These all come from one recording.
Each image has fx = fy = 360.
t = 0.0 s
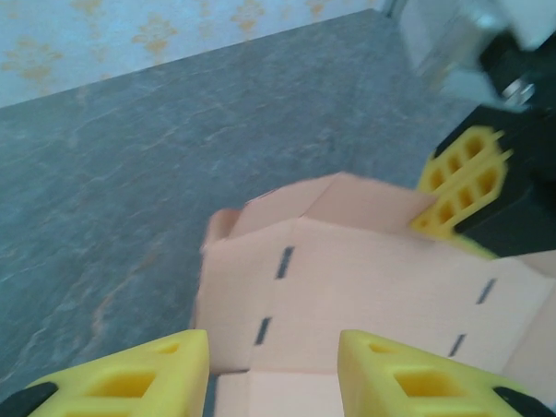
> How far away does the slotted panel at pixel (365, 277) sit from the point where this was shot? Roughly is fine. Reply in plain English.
It's about 0.21m away.
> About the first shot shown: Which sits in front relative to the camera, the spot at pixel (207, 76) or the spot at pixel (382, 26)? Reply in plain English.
It looks like the spot at pixel (207, 76) is nearer.
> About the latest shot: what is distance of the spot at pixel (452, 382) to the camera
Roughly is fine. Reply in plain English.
About 0.07m from the camera.
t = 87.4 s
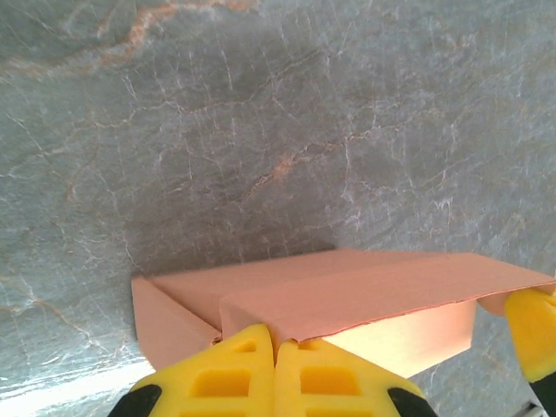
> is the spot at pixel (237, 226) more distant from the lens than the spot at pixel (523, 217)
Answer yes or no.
No
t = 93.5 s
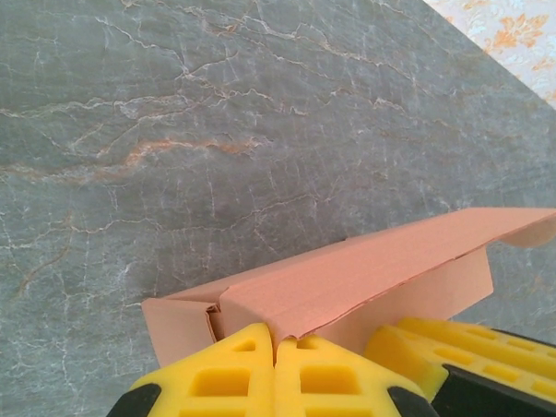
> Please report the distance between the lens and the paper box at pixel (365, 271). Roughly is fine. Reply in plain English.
Estimated at 0.11m.
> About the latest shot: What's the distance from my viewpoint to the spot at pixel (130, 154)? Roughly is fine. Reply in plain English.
The camera is 0.20m from the spot at pixel (130, 154).
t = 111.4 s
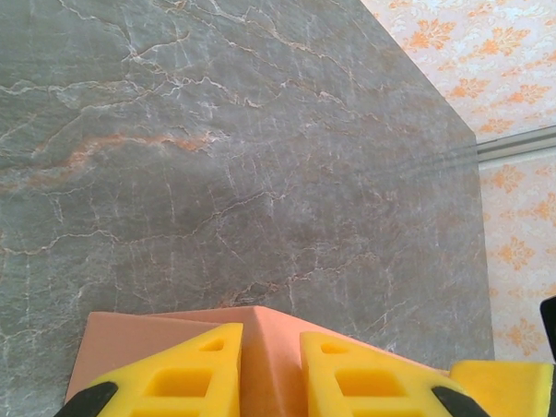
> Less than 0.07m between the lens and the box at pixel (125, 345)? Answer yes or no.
No
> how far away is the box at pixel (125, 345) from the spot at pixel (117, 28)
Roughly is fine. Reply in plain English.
The distance is about 0.16m.
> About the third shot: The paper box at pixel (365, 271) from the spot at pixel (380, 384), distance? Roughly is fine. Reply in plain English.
It's about 0.05m.
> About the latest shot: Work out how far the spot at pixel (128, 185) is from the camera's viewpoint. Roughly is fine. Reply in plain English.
The camera is 0.18m from the spot at pixel (128, 185).
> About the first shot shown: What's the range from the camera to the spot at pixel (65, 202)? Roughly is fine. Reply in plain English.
Its depth is about 0.32m.
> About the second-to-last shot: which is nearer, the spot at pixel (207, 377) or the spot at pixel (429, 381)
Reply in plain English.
Going with the spot at pixel (207, 377).
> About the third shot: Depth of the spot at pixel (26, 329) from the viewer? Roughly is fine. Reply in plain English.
Its depth is about 0.16m.
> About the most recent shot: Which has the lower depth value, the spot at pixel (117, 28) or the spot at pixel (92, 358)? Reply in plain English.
The spot at pixel (92, 358) sits closer.
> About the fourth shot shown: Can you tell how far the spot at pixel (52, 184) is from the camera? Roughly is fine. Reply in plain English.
Looks like 0.16m.
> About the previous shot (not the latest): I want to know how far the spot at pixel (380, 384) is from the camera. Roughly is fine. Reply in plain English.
The camera is 0.06m from the spot at pixel (380, 384).
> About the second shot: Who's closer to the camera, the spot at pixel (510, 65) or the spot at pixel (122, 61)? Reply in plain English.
Closer: the spot at pixel (122, 61)
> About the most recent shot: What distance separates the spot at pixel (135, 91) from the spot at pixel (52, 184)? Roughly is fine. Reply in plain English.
0.07m or so.
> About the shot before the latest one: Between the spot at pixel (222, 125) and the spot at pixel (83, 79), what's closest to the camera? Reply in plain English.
The spot at pixel (83, 79) sits closer.
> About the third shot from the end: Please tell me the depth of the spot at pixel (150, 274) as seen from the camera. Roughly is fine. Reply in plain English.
Looks like 0.20m.
